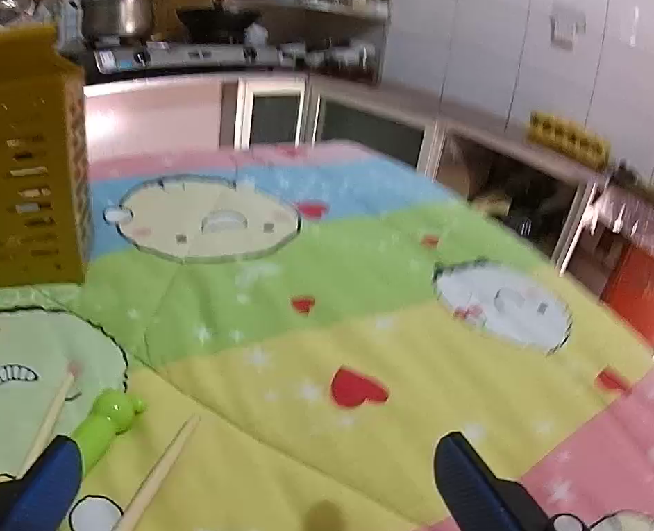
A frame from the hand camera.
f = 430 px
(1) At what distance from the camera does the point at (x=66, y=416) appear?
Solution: 152 millimetres.
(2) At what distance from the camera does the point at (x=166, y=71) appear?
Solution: 1152 millimetres.
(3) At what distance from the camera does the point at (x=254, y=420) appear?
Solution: 172 millimetres.
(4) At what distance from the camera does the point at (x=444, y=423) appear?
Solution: 184 millimetres.
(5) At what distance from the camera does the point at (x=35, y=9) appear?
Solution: 1048 millimetres.
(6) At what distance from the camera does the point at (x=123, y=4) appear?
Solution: 1024 millimetres.
